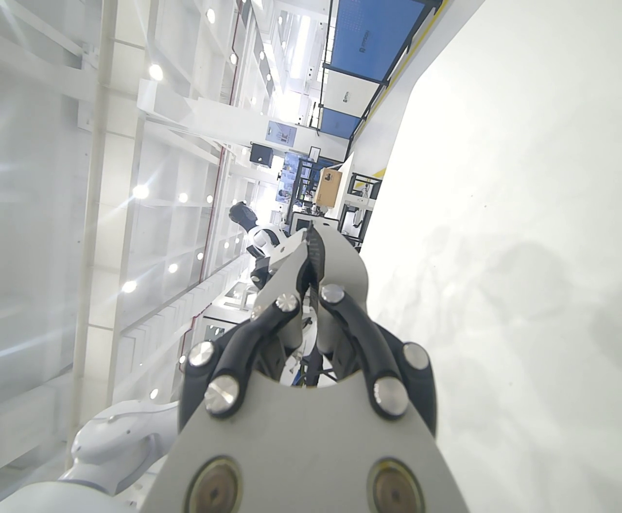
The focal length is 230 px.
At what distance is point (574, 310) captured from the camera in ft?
0.459

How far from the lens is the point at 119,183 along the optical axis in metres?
3.042

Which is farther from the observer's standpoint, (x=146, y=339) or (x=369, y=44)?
(x=146, y=339)

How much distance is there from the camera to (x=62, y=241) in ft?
9.441

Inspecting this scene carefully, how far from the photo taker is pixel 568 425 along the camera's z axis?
0.128m

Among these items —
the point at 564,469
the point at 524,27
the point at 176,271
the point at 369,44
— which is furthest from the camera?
the point at 176,271

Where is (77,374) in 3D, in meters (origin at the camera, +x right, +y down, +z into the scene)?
(-3.493, 1.896, 3.158)

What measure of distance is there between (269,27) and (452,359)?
6.891m

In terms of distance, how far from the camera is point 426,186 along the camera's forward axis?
1.182 ft

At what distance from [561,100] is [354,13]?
3146 mm

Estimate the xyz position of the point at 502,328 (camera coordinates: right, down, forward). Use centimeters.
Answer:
(15.7, 6.8, 18.2)

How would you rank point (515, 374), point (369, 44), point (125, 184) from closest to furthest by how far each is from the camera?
1. point (515, 374)
2. point (369, 44)
3. point (125, 184)

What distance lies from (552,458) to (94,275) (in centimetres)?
447.5

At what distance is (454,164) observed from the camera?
30.0 cm

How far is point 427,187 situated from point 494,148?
0.402 ft

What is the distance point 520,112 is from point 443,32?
239.8 centimetres

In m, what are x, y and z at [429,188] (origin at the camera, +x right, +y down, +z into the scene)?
(0.184, -0.092, 0.347)

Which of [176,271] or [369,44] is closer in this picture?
[369,44]

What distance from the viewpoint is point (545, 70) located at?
196 millimetres

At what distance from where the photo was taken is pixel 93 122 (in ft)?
9.220

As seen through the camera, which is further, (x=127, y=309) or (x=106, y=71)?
(x=127, y=309)

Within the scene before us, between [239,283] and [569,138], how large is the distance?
6189 mm

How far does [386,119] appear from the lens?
282.6 cm
